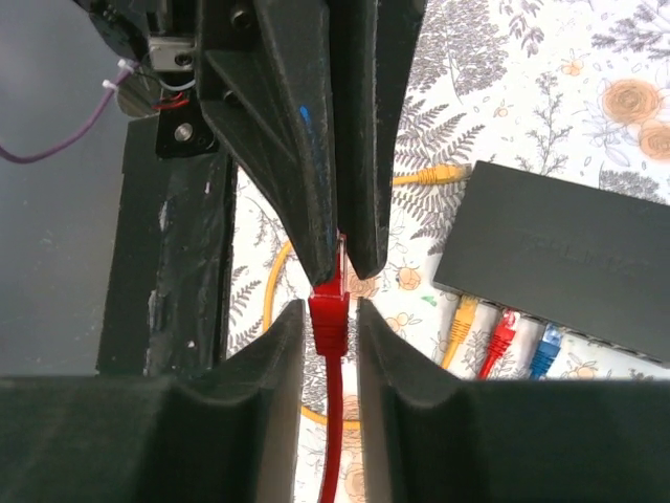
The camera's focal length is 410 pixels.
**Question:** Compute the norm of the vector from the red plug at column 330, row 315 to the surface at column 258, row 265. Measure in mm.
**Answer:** Roughly 230 mm in a straight line.

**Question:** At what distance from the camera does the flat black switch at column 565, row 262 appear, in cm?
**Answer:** Depth: 27.3 cm.

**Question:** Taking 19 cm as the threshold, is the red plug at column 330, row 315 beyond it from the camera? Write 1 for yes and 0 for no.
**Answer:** 0

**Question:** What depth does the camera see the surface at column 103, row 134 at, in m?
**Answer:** 0.457 m from the camera.

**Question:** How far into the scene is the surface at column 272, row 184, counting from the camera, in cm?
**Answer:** I'd say 13.7 cm.

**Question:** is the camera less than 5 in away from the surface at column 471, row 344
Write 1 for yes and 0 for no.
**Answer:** 0

